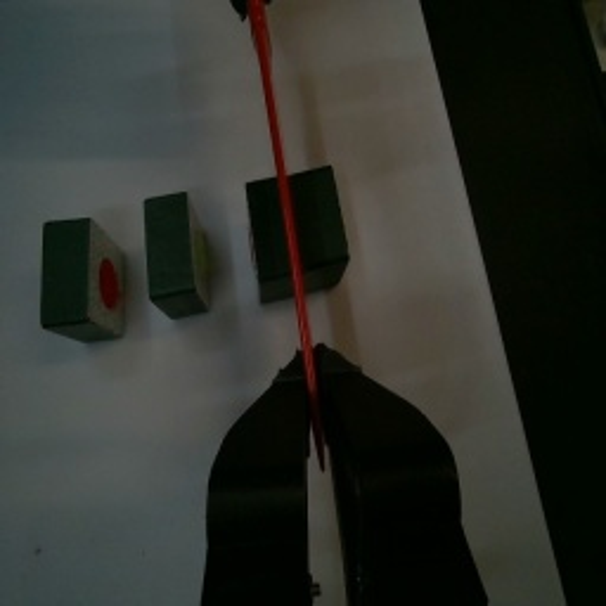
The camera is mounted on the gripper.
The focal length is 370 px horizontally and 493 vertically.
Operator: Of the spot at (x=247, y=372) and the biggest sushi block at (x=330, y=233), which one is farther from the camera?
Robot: The spot at (x=247, y=372).
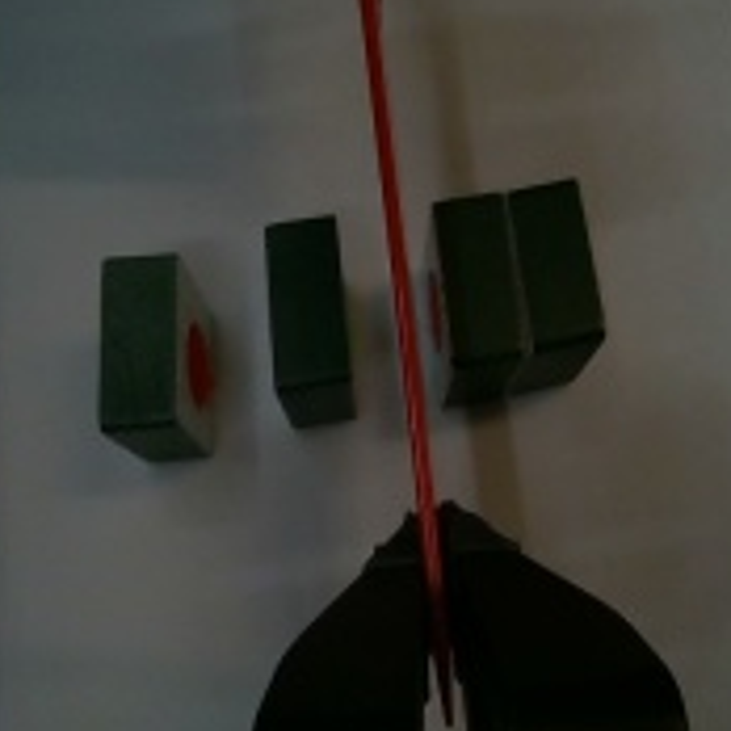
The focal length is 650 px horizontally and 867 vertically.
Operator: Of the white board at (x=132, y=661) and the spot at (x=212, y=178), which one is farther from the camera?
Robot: The spot at (x=212, y=178).
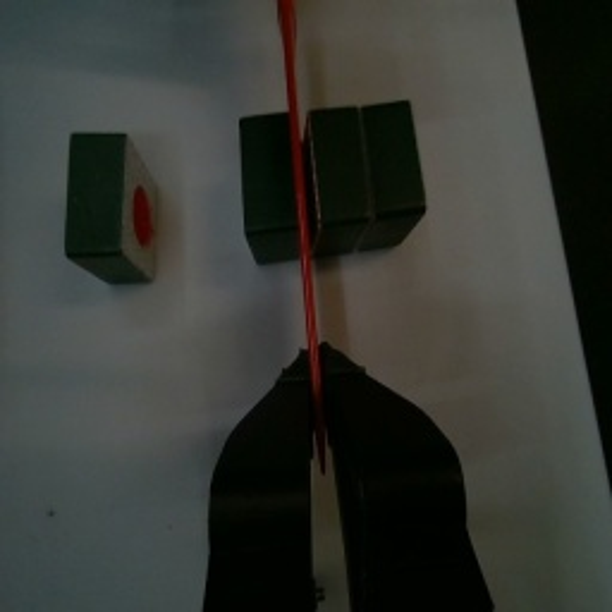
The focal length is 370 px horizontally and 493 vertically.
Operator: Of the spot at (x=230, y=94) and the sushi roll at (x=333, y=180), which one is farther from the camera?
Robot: The spot at (x=230, y=94).
